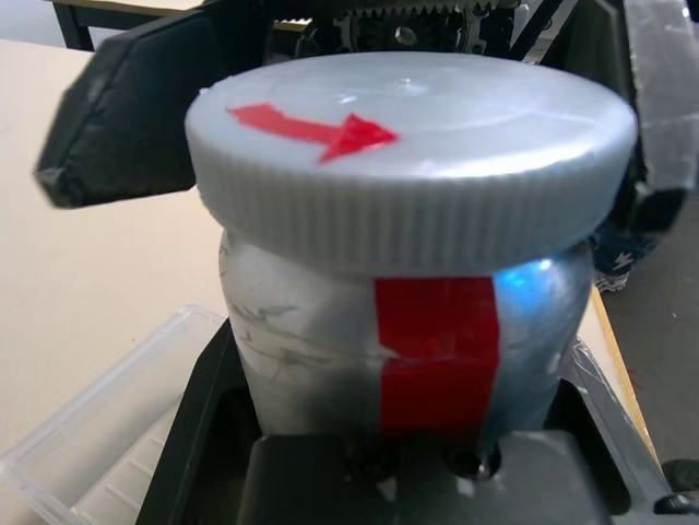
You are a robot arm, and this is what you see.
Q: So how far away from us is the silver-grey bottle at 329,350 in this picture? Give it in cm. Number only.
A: 6.1
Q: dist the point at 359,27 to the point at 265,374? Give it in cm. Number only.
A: 10.1
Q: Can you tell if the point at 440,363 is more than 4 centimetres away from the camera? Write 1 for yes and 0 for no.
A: 1
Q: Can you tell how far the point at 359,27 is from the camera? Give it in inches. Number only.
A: 4.8
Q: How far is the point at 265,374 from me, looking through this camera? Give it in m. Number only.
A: 0.070
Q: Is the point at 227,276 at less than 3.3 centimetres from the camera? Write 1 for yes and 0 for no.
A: 0
